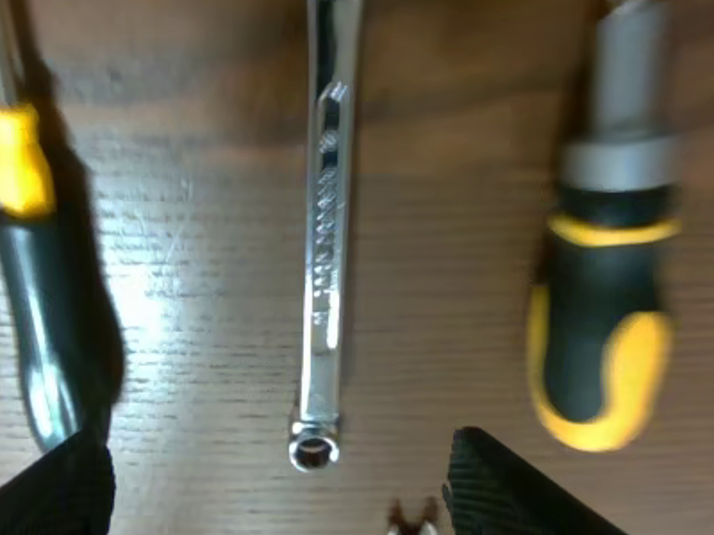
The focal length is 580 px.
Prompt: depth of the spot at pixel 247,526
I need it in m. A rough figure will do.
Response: Around 0.20 meters.

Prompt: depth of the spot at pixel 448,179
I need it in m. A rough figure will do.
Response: Around 0.15 meters.

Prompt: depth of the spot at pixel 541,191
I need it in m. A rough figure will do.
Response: Around 0.15 meters.

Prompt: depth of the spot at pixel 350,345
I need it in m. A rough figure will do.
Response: Around 0.17 meters.

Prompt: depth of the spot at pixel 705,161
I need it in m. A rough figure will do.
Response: Around 0.16 meters.

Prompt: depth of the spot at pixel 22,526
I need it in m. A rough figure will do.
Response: Around 0.06 meters.

